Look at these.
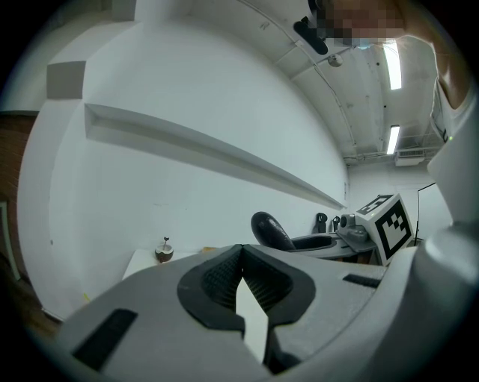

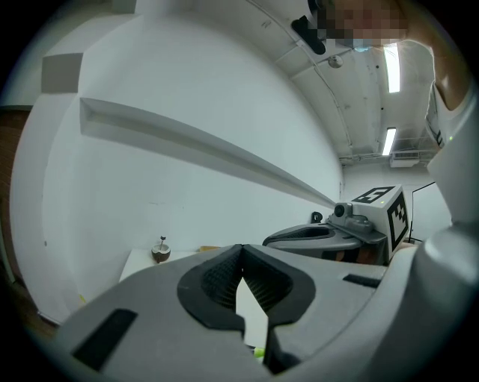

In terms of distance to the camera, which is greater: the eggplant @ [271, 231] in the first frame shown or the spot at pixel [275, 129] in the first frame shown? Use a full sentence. Seen from the camera, of the eggplant @ [271, 231] in the first frame shown and the spot at pixel [275, 129] in the first frame shown the further one is the spot at pixel [275, 129] in the first frame shown.
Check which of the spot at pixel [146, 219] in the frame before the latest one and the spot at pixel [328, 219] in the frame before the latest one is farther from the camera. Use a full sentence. Of the spot at pixel [146, 219] in the frame before the latest one and the spot at pixel [328, 219] in the frame before the latest one, the more distant from the viewpoint is the spot at pixel [328, 219] in the frame before the latest one.
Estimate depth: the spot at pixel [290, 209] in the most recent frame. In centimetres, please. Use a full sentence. The distance between the lens and the spot at pixel [290, 209] in the most recent frame is 134.8 cm.
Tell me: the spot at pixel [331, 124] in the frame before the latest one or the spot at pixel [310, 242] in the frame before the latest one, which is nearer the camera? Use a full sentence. Weighing the spot at pixel [331, 124] in the frame before the latest one against the spot at pixel [310, 242] in the frame before the latest one for camera distance, the nearer is the spot at pixel [310, 242] in the frame before the latest one.
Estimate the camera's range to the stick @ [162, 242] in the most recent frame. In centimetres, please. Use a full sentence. The camera is separated from the stick @ [162, 242] in the most recent frame by 57.5 cm.
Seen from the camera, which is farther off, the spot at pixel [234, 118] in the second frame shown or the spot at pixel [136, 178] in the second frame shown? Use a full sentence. Of the spot at pixel [234, 118] in the second frame shown and the spot at pixel [136, 178] in the second frame shown, the one with the larger depth is the spot at pixel [234, 118] in the second frame shown.
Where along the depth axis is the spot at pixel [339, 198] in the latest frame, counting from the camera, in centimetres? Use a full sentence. The distance from the camera to the spot at pixel [339, 198] in the latest frame is 291.8 cm.
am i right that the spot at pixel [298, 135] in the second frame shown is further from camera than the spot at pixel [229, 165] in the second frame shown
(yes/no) yes
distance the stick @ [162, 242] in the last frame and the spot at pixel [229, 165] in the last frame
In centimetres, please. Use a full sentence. Measured in 3D, the distance from the stick @ [162, 242] in the last frame to the spot at pixel [229, 165] in the last frame is 69.7 cm.
